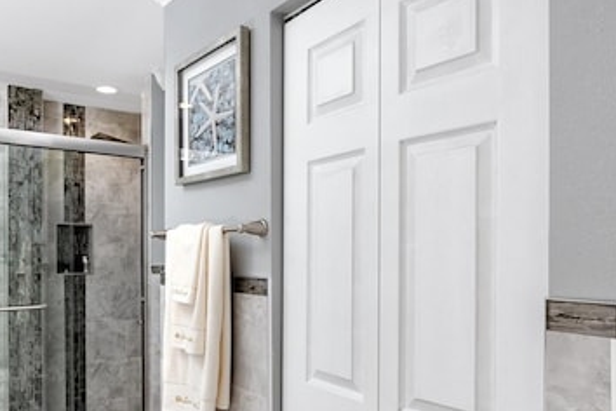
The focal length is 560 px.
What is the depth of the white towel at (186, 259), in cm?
176.4
